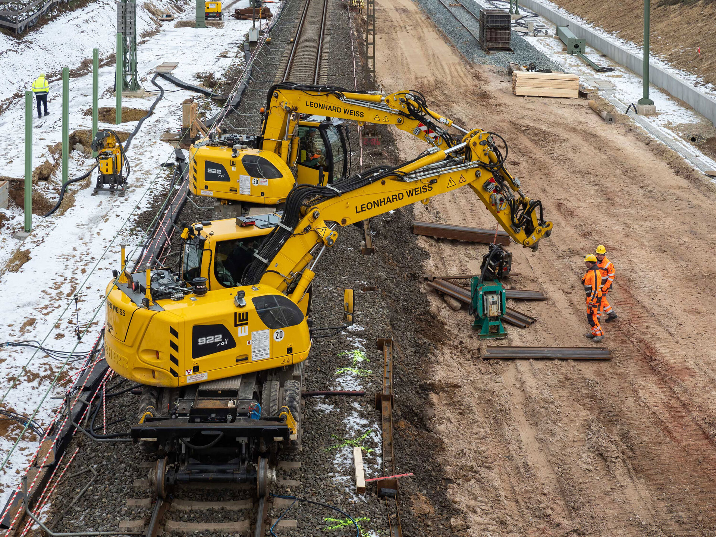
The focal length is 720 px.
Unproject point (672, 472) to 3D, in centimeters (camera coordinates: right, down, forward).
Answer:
(441, 286, 1016)

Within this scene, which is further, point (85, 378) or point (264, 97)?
point (264, 97)

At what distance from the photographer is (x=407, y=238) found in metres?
17.4

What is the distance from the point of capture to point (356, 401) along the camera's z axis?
35.5 ft

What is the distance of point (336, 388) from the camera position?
11.1 m

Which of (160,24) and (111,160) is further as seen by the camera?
(160,24)

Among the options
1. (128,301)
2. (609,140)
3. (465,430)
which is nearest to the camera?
(128,301)

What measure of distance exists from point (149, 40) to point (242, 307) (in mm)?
30815

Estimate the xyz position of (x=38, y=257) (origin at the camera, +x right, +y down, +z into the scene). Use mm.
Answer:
(-6911, -238, 15672)

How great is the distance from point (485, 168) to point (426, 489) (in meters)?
5.25

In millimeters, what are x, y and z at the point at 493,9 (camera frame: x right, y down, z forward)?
(7811, -14944, 41688)

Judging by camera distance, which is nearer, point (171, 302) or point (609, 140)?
point (171, 302)

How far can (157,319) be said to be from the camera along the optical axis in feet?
28.5

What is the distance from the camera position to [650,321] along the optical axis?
14.1m

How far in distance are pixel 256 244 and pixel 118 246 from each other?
7.11 m

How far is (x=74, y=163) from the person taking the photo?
2089cm

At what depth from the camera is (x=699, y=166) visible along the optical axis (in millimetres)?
22062

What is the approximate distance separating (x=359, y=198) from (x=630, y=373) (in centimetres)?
589

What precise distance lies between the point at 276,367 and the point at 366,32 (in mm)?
27241

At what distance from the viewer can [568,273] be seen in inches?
637

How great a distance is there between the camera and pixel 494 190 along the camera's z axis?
1209 cm

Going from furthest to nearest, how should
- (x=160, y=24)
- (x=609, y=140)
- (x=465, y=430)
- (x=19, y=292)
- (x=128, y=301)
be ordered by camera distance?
1. (x=160, y=24)
2. (x=609, y=140)
3. (x=19, y=292)
4. (x=465, y=430)
5. (x=128, y=301)

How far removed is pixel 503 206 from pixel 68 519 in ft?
26.4
